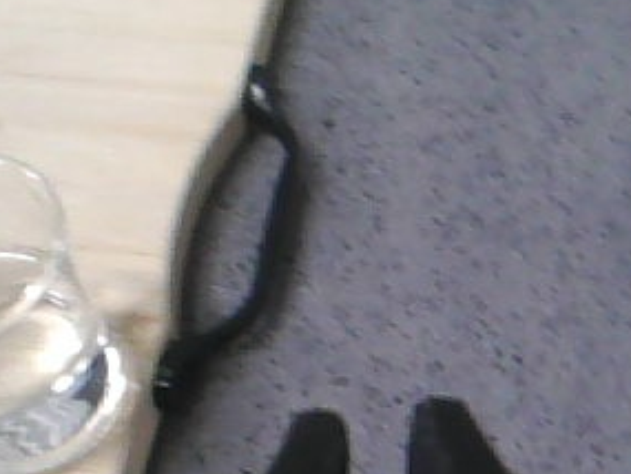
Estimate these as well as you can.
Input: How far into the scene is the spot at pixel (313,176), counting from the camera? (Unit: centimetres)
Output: About 32 centimetres.
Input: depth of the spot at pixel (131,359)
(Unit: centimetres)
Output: About 27 centimetres.
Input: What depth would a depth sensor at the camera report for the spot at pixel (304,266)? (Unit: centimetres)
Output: About 30 centimetres.
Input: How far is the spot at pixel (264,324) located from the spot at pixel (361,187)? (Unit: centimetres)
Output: About 5 centimetres.
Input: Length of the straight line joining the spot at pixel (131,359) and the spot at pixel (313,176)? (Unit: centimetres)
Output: About 8 centimetres.
